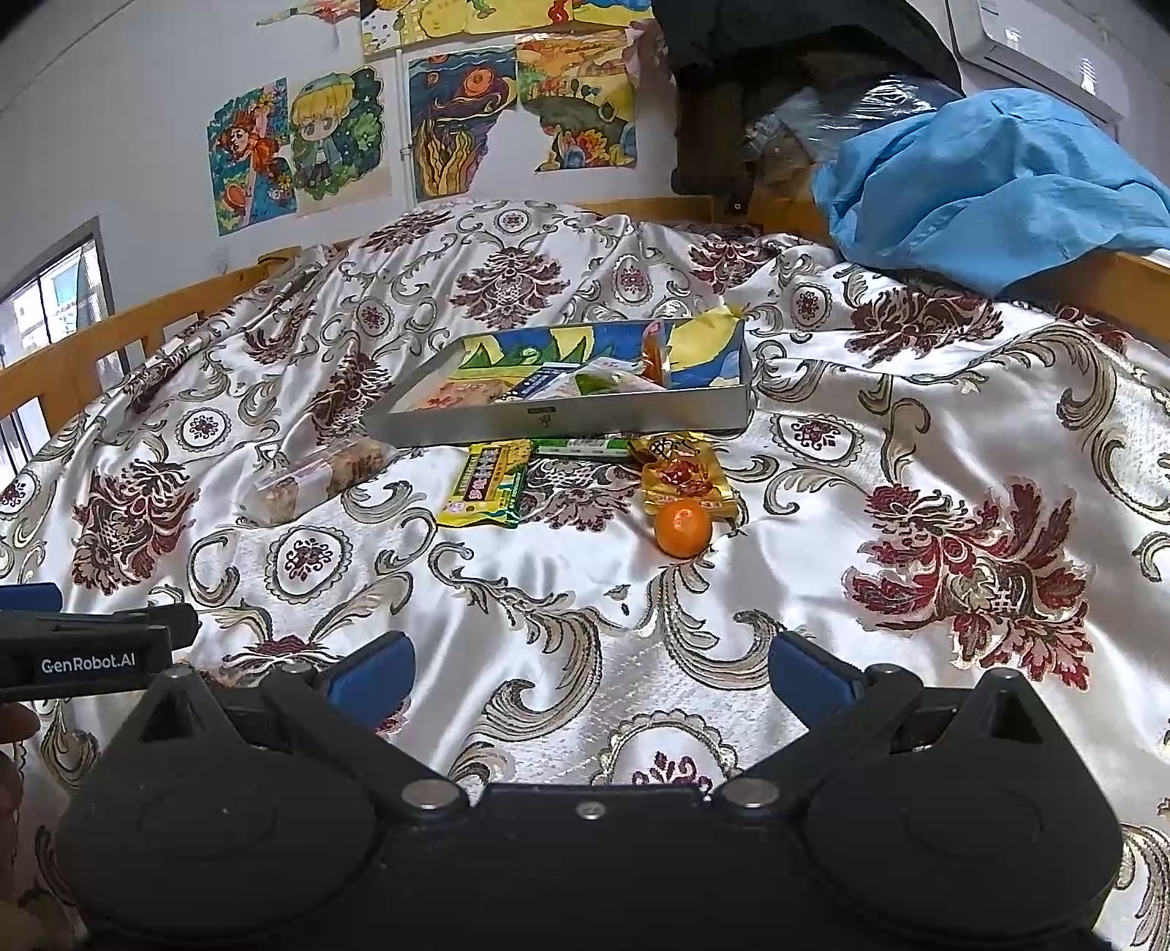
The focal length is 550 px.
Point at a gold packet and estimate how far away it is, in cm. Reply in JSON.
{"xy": [684, 476], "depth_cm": 37.2}
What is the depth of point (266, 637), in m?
0.266
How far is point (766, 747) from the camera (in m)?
0.197
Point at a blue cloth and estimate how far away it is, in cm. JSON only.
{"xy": [988, 183], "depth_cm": 35.4}
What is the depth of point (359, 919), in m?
0.035
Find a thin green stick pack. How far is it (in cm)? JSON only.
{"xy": [582, 447], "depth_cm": 43.6}
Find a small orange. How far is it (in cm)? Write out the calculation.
Pixel: (682, 529)
Edge pixels: (654, 534), (711, 524)
Size in pixels = sqrt((711 - 654)^2 + (534 - 524)^2) = 58 px
True size: about 3.4 cm
Distance = focal length * true size / size in pixels = 550 * 3.4 / 58 = 32.2 cm
